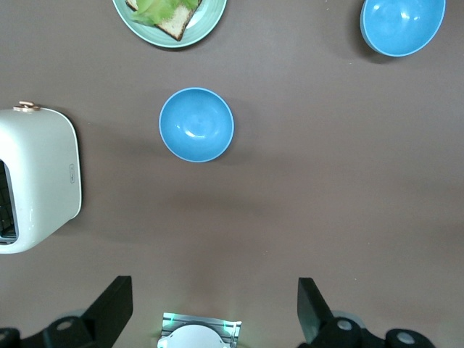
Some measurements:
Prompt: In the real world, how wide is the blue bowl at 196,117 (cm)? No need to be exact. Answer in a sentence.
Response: The real width of the blue bowl at 196,117 is roughly 14 centimeters.

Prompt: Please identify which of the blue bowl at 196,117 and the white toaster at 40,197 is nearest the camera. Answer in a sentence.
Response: In the depth comparison of the blue bowl at 196,117 and the white toaster at 40,197, the closer one is the white toaster.

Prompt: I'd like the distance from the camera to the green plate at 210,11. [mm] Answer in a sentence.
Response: The green plate at 210,11 appears at a camera distance of 491 millimeters.

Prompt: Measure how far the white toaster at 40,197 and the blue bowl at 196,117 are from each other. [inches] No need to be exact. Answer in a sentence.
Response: The white toaster at 40,197 and the blue bowl at 196,117 are 12 inches apart.

